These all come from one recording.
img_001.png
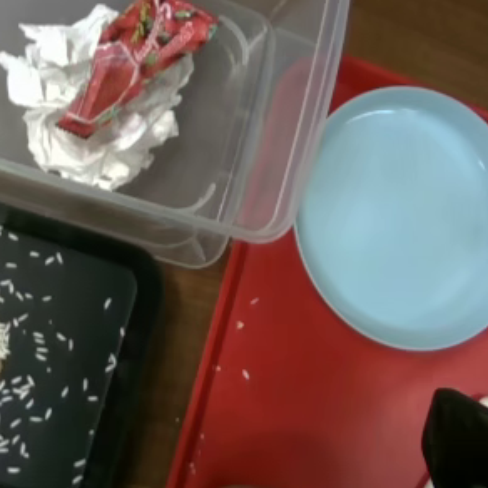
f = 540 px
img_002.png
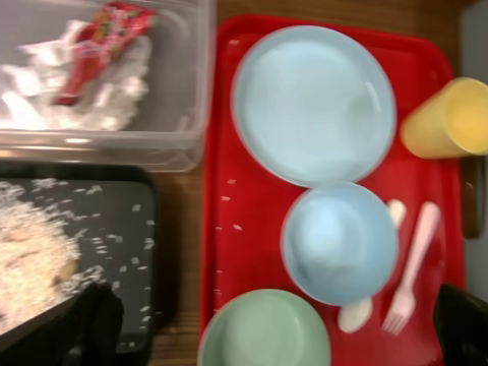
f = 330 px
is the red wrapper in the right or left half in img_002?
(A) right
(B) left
B
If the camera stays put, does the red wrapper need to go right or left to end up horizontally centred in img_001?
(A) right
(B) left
A
